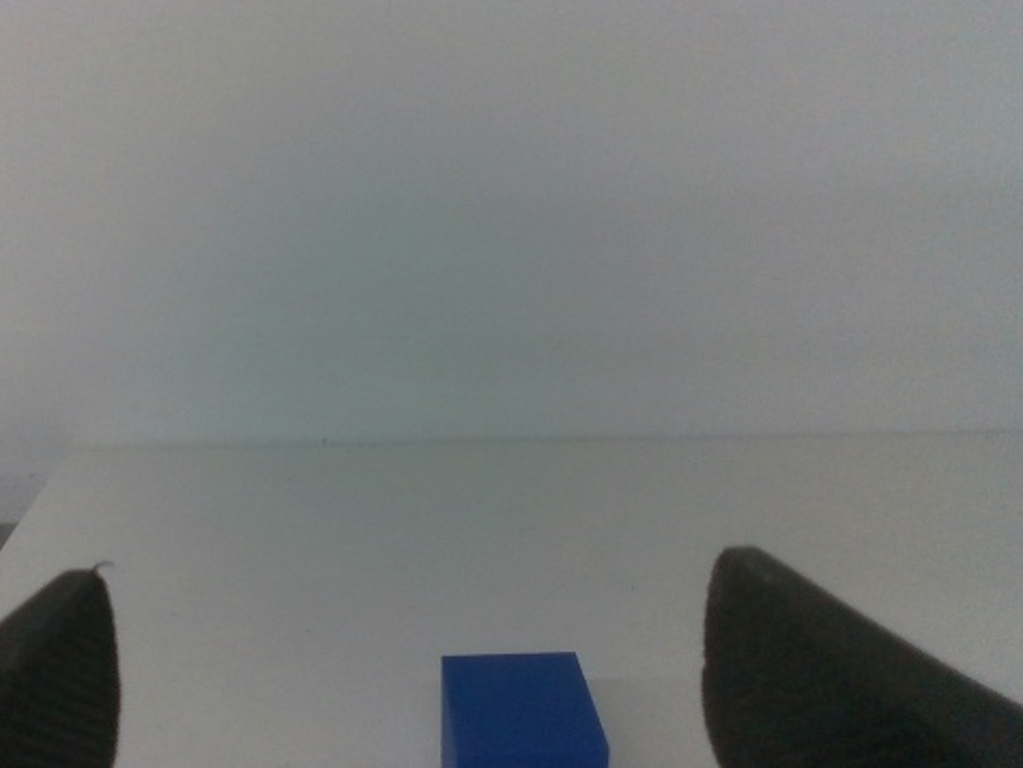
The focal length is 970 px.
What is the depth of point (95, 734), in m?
0.111
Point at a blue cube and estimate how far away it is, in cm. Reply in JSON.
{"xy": [523, 710], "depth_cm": 33.6}
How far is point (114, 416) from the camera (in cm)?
65.1
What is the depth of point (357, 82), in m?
0.569
